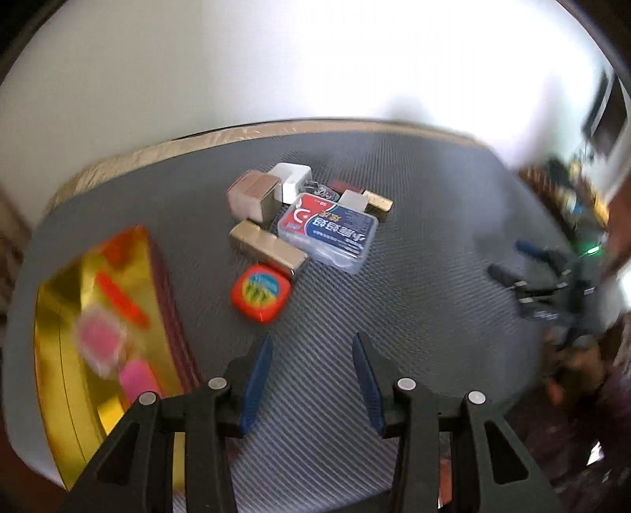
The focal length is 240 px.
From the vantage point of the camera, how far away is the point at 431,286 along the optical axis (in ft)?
0.809

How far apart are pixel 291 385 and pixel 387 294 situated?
12.9cm

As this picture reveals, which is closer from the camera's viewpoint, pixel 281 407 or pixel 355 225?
pixel 281 407

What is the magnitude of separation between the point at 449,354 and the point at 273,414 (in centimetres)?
17.9

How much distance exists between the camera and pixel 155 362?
180mm

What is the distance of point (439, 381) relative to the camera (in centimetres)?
19.1

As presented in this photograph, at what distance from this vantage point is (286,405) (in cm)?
17.5

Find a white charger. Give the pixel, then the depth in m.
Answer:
[292, 180], 0.265 m

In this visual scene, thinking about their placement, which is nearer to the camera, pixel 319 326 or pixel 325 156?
pixel 319 326

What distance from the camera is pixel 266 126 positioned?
0.401 meters

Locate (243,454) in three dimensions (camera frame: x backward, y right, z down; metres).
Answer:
(-0.148, -0.056, 0.151)

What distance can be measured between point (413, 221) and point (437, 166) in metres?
0.193

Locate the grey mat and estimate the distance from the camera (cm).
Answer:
(414, 257), 26.5 cm

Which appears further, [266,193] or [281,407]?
[266,193]

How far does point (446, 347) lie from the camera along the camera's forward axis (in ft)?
0.688

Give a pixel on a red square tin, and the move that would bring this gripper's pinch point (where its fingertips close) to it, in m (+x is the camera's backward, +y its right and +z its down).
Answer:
(261, 293), offset (-0.078, -0.044, -0.013)

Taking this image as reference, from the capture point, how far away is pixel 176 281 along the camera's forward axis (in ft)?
0.741

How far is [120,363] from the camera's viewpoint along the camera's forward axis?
160mm

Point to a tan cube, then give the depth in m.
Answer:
(252, 197), 0.234 m

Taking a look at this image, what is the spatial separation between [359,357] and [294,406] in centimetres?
11.1

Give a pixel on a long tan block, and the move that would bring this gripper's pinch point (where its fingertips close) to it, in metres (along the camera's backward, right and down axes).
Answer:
(268,247), offset (-0.103, -0.042, -0.056)

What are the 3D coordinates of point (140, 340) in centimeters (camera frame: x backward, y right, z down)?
(-18.8, -17.1, 7.2)

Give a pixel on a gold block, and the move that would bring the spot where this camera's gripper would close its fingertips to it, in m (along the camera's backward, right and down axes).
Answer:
(379, 203), offset (-0.141, 0.080, -0.112)
